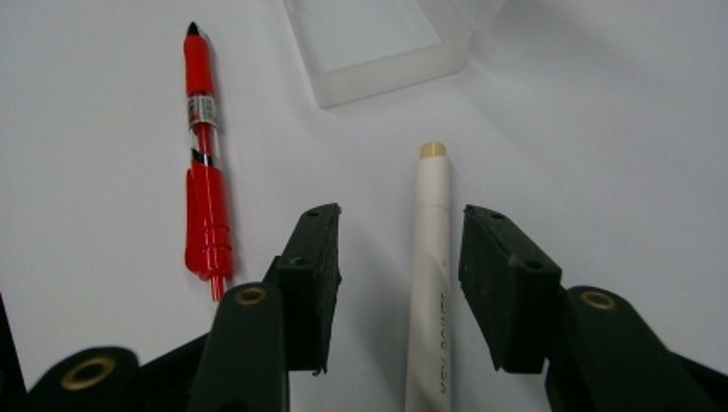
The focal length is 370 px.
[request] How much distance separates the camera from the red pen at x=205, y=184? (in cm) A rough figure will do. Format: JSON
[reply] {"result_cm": 14}
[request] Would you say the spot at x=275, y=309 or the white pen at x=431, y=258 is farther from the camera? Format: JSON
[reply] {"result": "white pen at x=431, y=258"}
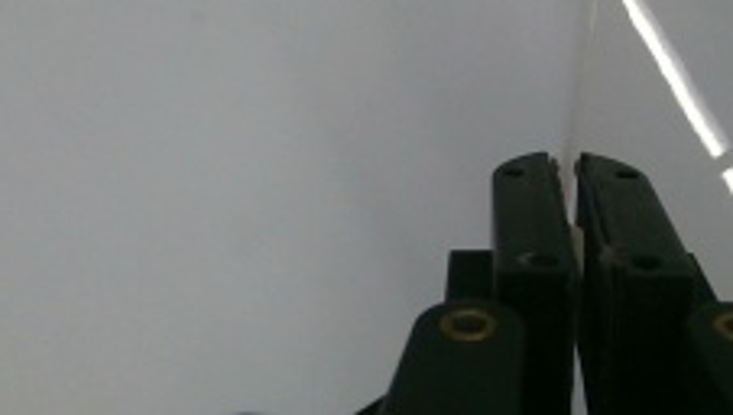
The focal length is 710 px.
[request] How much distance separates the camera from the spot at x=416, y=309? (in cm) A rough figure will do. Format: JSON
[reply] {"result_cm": 17}
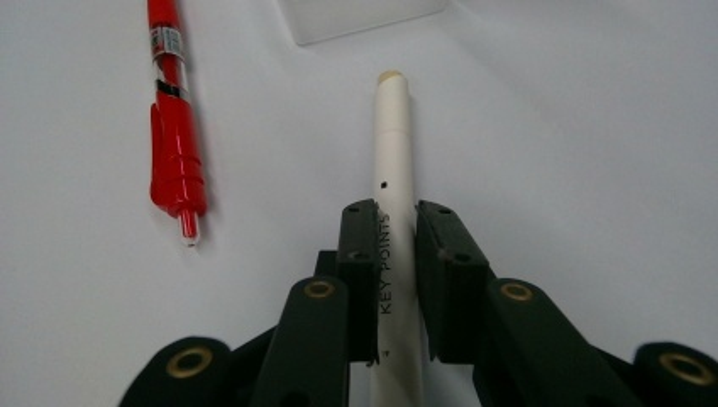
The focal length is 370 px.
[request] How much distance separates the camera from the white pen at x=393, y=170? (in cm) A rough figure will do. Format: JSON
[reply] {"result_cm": 10}
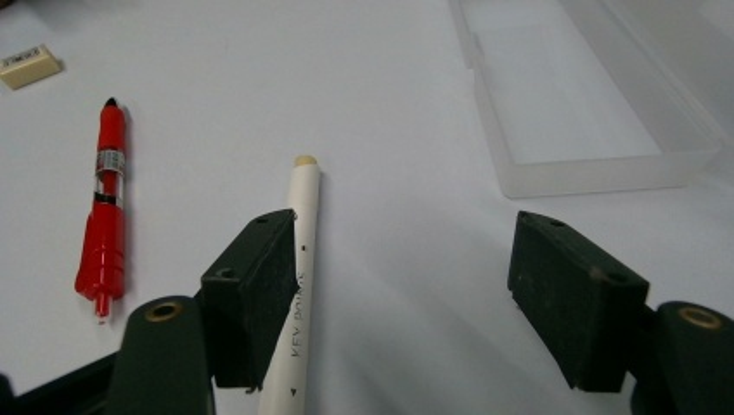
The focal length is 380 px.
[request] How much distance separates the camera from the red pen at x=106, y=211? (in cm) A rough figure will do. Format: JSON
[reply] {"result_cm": 16}
